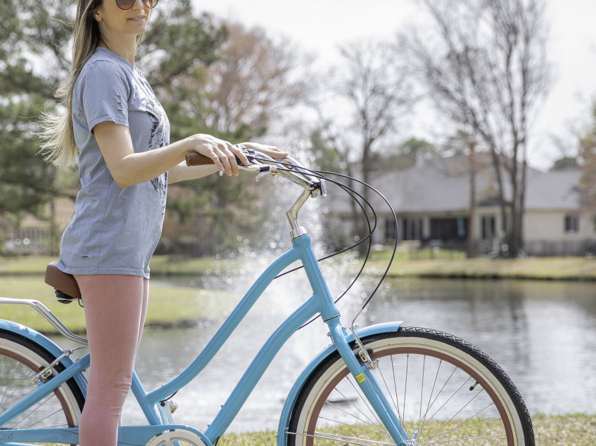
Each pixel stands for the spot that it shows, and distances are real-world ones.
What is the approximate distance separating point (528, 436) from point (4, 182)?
2652cm

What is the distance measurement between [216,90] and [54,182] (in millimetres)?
11525

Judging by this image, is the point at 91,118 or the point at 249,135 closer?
the point at 91,118

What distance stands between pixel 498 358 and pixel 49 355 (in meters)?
8.40

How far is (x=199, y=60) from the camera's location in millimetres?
27508

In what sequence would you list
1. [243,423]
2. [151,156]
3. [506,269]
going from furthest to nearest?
[506,269] → [243,423] → [151,156]

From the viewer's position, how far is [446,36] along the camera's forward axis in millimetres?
36042

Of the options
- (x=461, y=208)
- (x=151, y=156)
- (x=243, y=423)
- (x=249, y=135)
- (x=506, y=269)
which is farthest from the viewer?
(x=461, y=208)

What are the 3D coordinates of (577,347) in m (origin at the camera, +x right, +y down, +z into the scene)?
(3.64, 1.62, 11.59)

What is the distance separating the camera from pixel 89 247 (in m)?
2.59

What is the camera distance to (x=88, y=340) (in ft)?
8.95

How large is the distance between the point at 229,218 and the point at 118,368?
91.2 feet

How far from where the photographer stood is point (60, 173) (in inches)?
1404

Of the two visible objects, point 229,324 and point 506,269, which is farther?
point 506,269

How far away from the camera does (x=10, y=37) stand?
26840 millimetres

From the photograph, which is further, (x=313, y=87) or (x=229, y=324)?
(x=313, y=87)

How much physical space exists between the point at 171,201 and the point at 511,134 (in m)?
15.5

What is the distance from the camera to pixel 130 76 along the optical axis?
2638mm

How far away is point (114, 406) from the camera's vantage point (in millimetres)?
2672

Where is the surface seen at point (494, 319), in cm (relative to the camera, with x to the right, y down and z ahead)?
(341, 168, 1549)

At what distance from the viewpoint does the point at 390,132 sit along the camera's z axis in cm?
4179

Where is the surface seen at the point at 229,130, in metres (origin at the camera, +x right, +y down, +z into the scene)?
(-1.96, -2.66, 25.82)

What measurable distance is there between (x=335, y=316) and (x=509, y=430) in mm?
649
